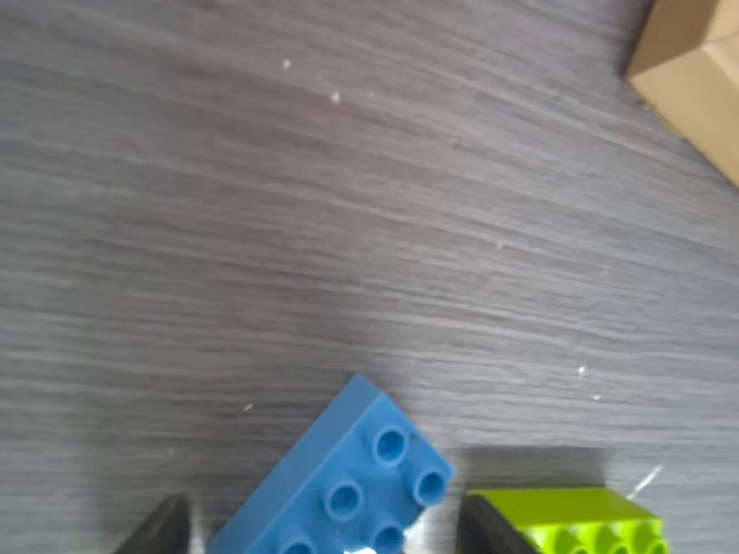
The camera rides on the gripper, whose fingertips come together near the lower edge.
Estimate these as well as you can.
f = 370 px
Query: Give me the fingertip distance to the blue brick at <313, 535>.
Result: 0.009 metres
